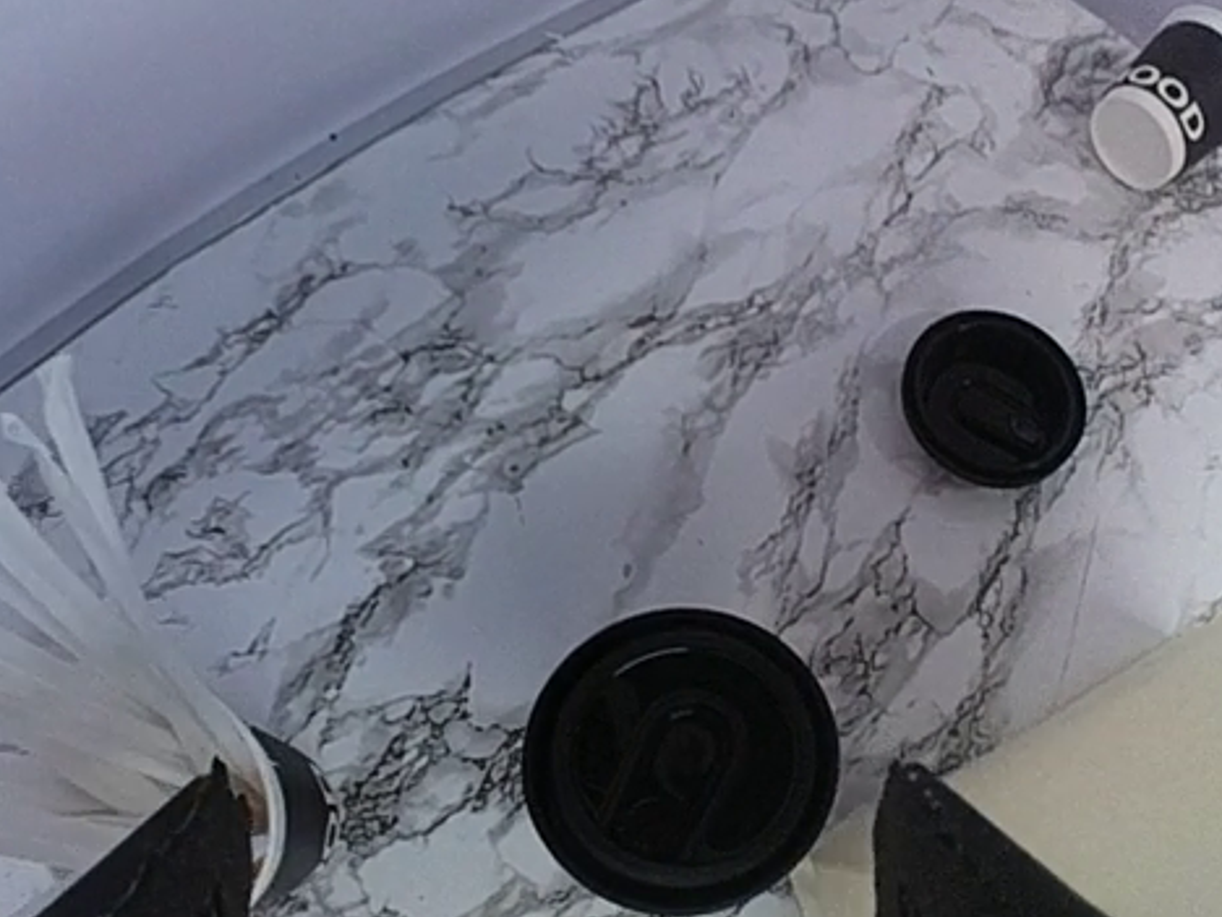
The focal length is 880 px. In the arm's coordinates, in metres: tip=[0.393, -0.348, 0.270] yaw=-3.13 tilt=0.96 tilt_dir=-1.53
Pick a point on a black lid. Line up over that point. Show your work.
Black lid: pixel (682, 735)
Spot straight below the gripper: (588, 830)
Gap right in the picture ≈ 0.025 m
Gap up in the picture ≈ 0.026 m
Picture right, in the arm's axes = (cos(yaw), sin(yaw)) = (cos(-3.13), sin(-3.13)) = (-1.000, -0.012)
Picture up, in the arm's axes = (-sin(yaw), cos(yaw)) = (0.012, -1.000)
Move = gap right × picture right + gap up × picture up = 0.025 × (-1.000, -0.012) + 0.026 × (0.012, -1.000) = (-0.025, -0.026) m
New position = tip + move = (0.393, -0.348) + (-0.025, -0.026) = (0.368, -0.374) m
Length of the move = √((-0.025)² + (-0.026)²) = 0.036 m
Lined up already (within 0.02 m)? 0.036 ≥ 0.02, so no
